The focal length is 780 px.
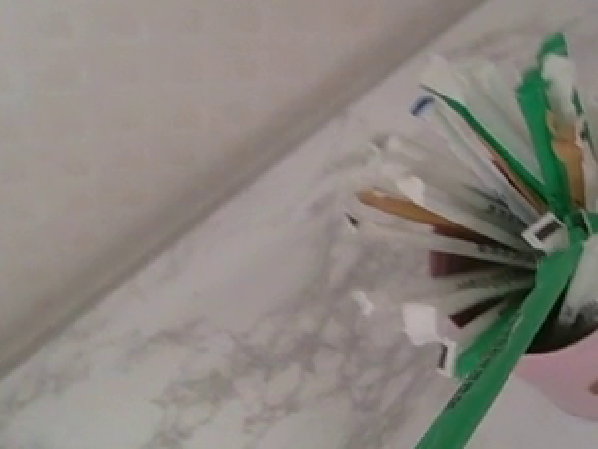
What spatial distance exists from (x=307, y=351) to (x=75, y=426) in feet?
0.820

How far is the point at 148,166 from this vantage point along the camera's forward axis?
67.3 cm

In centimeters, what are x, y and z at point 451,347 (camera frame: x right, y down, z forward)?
(5.9, 4.8, 30.0)

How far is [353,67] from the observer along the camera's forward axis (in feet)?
2.172

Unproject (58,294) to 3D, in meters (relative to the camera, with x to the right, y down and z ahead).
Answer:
(-0.234, 0.068, 0.761)

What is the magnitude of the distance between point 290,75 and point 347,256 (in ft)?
0.532

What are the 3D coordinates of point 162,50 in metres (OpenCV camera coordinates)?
(-0.103, -0.132, 0.586)

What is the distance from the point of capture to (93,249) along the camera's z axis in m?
0.729

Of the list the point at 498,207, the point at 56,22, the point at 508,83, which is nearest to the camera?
the point at 508,83

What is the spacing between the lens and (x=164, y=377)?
2.182 ft

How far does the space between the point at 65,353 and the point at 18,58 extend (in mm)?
315

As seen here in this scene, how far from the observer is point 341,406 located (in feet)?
1.836

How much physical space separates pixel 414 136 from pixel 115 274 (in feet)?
1.492

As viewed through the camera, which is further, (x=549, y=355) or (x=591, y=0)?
(x=591, y=0)

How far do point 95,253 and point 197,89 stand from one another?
20.6 centimetres

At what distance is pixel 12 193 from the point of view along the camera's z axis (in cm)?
64.3

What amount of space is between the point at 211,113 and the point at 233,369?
212mm

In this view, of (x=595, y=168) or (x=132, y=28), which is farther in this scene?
(x=132, y=28)

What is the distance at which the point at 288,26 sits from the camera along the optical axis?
608mm

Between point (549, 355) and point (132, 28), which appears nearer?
point (549, 355)

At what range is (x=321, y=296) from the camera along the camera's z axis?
60.6cm

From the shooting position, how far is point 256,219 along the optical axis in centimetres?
67.7

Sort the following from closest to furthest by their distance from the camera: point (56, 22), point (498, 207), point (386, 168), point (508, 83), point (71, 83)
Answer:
1. point (508, 83)
2. point (386, 168)
3. point (498, 207)
4. point (56, 22)
5. point (71, 83)
